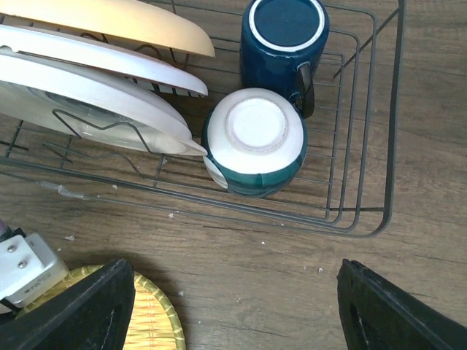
whats the distance gripper tips -> the orange-yellow woven plate at (155, 328)
[A] 13.8 inches
[B] 9.4 inches
=> B
Would you need to slide right to line up with the rack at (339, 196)?
[A] No
[B] Yes
=> B
To point my fingers straight at the dark blue mug at (284, 32), up or down in my image?
[A] up
[B] down
=> A
Ignoring left-right and up-down, how far ahead of the fingers along the tool axis is the dark blue mug at (284, 32)?
[A] 8.7 inches
[B] 5.6 inches
[C] 20.4 inches
[D] 13.3 inches
=> A
Still short of the rack after the jaws advance 4.7 inches straight ahead?
[A] Yes
[B] No
=> A
Would the gripper have to move left or right to meet the dark blue mug at (284, 32)?
[A] left
[B] right
=> B
